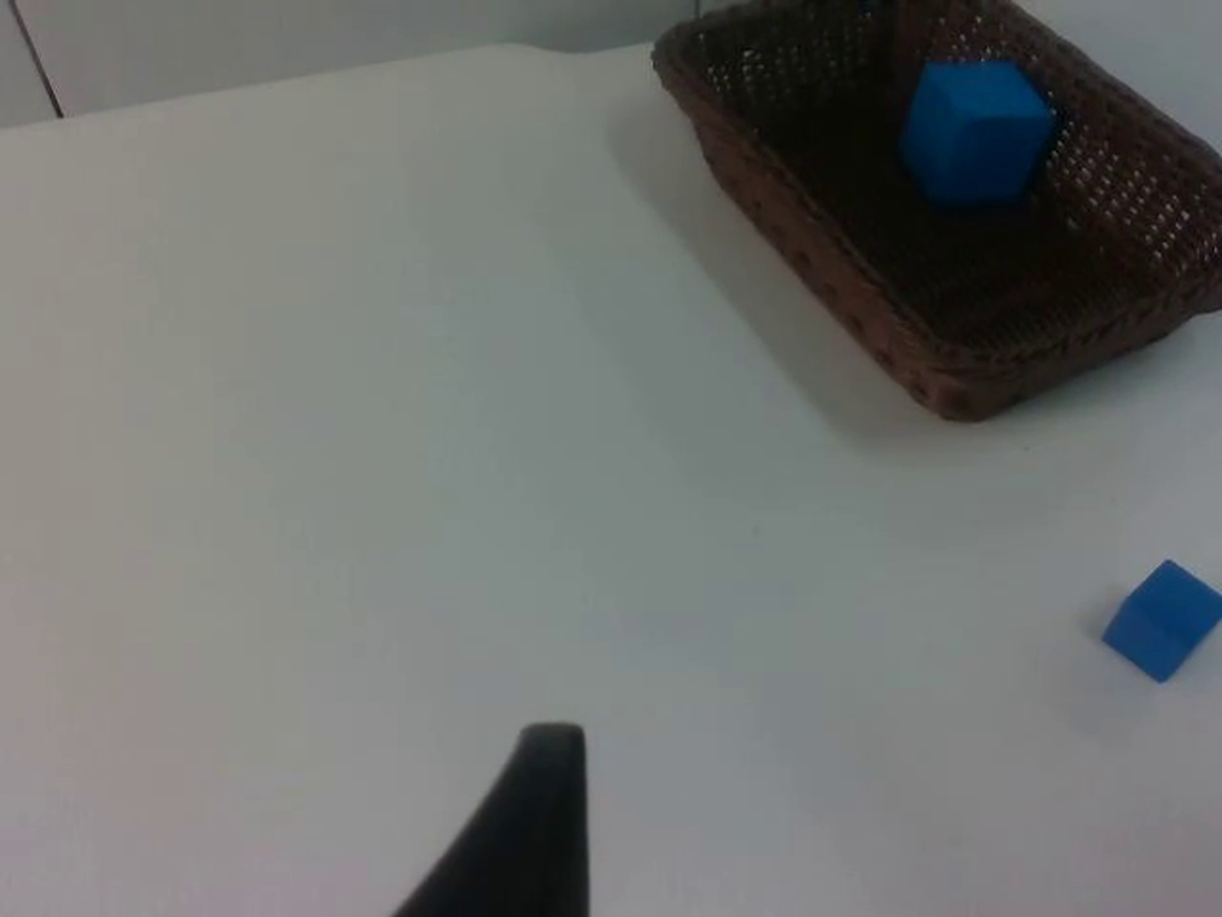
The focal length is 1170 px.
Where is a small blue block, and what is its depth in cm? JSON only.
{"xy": [1163, 619], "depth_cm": 43.2}
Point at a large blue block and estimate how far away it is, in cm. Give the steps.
Pixel: (974, 130)
Edges: (902, 133), (1053, 133)
Apparent span = 1053 - 902 = 151 px
Actual span ~ 7.4 cm
Depth = focal length * actual span / apparent span = 1170 * 7.4 / 151 = 57.3 cm
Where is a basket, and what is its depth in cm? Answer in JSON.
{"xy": [821, 230], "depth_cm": 51.9}
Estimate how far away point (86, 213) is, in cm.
62.8
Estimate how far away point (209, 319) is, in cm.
57.5
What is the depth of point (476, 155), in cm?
66.4
